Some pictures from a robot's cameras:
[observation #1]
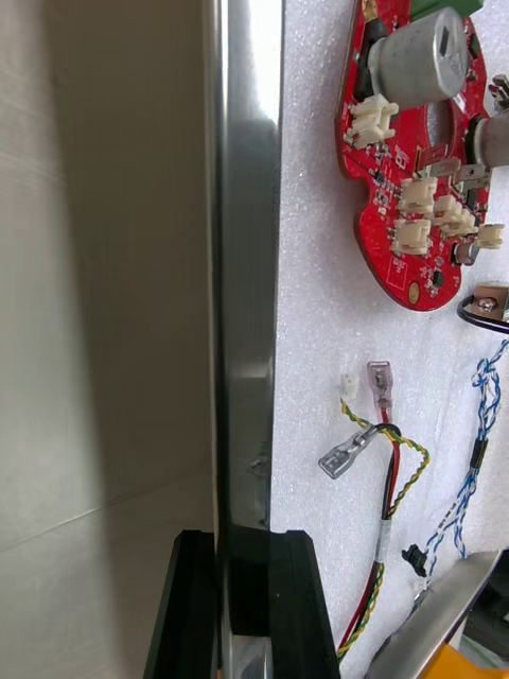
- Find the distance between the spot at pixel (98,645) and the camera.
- 138 mm
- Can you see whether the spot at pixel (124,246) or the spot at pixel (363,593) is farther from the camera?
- the spot at pixel (363,593)
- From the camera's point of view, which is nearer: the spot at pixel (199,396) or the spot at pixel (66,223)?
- the spot at pixel (66,223)
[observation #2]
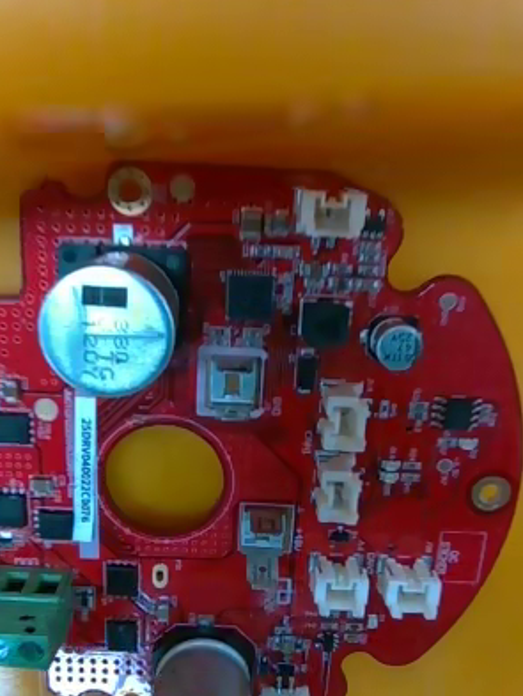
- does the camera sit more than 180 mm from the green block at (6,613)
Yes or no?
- no
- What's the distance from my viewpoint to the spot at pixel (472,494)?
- 111 mm
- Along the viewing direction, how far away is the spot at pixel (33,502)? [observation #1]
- 109 mm
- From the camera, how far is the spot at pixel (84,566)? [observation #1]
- 125 mm
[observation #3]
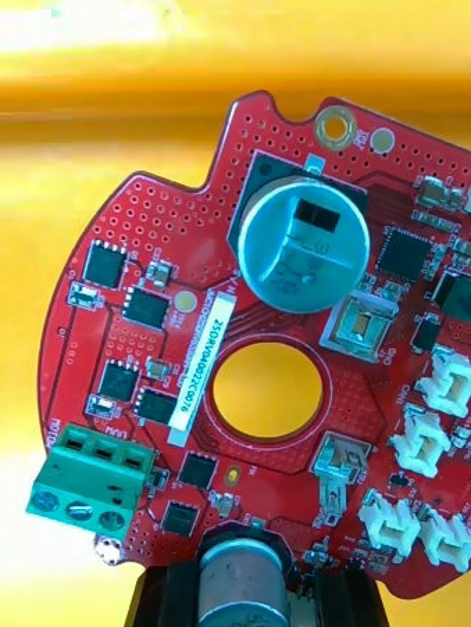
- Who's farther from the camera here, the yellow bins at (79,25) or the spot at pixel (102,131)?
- the spot at pixel (102,131)
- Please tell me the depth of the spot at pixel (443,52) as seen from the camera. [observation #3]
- 84 mm
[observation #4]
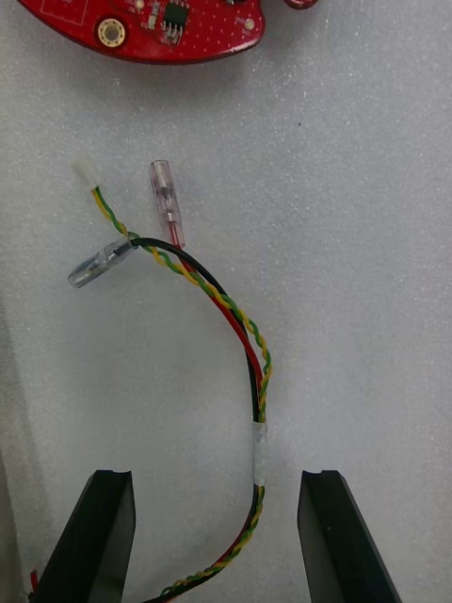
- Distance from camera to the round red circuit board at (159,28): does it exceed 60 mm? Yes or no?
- yes
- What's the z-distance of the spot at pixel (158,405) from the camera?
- 122 mm
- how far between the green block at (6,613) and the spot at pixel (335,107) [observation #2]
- 87 mm
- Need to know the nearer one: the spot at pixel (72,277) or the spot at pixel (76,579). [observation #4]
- the spot at pixel (76,579)
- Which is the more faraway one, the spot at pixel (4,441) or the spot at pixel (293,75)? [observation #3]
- the spot at pixel (4,441)
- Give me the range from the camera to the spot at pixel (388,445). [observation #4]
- 127 mm
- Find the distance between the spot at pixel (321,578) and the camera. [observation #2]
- 105 mm
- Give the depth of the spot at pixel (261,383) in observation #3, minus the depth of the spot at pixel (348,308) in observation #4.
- 57 mm
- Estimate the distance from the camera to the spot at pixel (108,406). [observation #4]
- 122 mm
